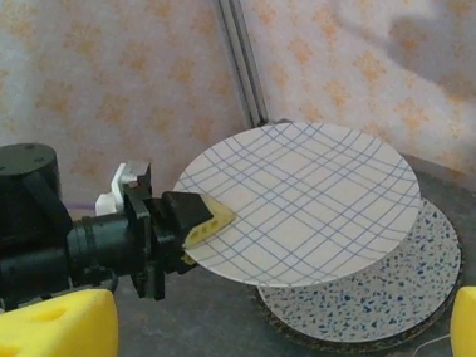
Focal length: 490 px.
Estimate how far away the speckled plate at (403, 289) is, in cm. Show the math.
Physical size: about 22.8 cm
Edge pixels: (286, 336), (462, 248)
Apparent size = sqrt((462 - 286)^2 + (336 - 248)^2) = 197 px
Depth = focal length * physical size / apparent size = 490 * 22.8 / 197 = 56.7 cm
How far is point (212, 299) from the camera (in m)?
0.628
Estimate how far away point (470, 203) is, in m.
0.679
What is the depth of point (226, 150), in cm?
57.5
